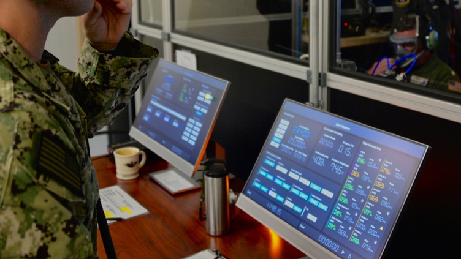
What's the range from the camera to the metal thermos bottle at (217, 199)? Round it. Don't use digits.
one hundred ninety-seven centimetres
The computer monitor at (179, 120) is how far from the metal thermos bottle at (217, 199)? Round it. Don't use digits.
thirty-nine centimetres
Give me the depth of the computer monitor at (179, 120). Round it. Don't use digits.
two hundred thirty-one centimetres
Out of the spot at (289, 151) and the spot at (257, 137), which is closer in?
the spot at (289, 151)
